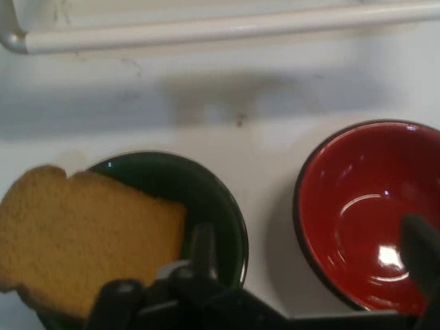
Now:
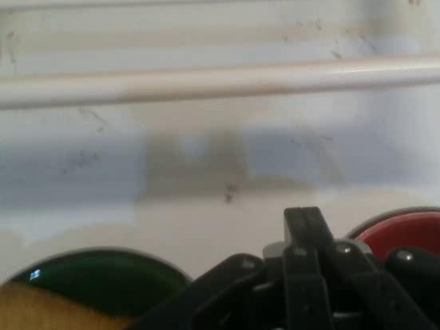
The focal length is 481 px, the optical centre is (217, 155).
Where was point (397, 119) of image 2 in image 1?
[377, 59]
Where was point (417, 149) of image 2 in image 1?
[391, 82]
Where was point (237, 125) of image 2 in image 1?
[246, 68]
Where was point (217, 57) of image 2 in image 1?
[230, 13]
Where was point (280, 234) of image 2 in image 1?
[279, 149]
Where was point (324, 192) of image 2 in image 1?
[314, 118]
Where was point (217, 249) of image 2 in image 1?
[230, 161]
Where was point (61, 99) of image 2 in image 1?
[114, 43]
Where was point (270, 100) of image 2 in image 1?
[273, 47]
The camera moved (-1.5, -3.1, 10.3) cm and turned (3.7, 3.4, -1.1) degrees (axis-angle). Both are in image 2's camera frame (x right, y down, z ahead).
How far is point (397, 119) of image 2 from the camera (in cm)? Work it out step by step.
Same point in image 1: (377, 59)
Lens distortion: small
Corrected for the turn = (377, 59) rotated by (-3.7, -3.4, 1.1) degrees = (346, 95)
Disparity in x = 346 - 397 = -51 px
Pixels from centre = 346 - 217 = 129 px
Depth = (focal length × move right - pixels from centre × move ahead) / disparity = (481 × (-1.5) - 129 × 10.3) / (-51) = (-721.5 - 1328.7) / (-51) = -2050.2 / (-51) = 40.2 cm
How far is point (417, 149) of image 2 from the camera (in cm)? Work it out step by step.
Same point in image 1: (391, 82)
Lens distortion: small
Corrected for the turn = (391, 82) rotated by (-3.7, -3.4, 1.1) degrees = (359, 118)
Disparity in x = 359 - 417 = -58 px
Pixels from centre = 359 - 217 = 142 px
Depth = (focal length × move right - pixels from centre × move ahead) / disparity = (481 × (-1.5) - 142 × 10.3) / (-58) = (-721.5 - 1462.6) / (-58) = -2184.1 / (-58) = 37.7 cm
